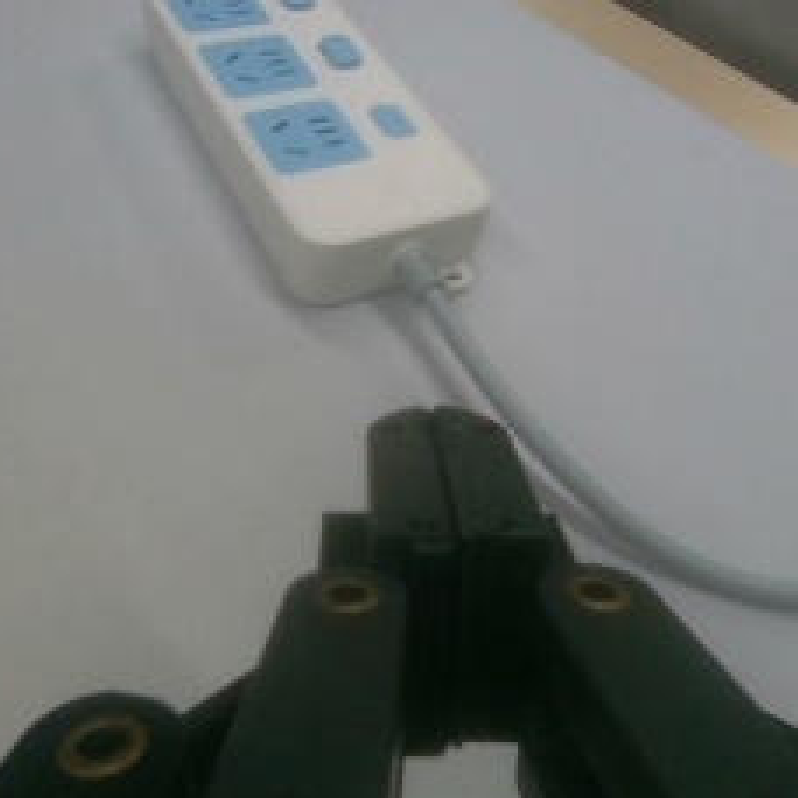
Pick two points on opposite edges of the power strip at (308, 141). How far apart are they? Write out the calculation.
Real size ≈ 7.5 cm
Edge pixels: (229, 188), (404, 85)
Size in the image = sqrt((404 - 229)^2 + (188 - 85)^2) = 203 px
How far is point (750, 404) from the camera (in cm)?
25.3
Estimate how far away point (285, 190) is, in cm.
23.7
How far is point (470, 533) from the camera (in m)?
0.08
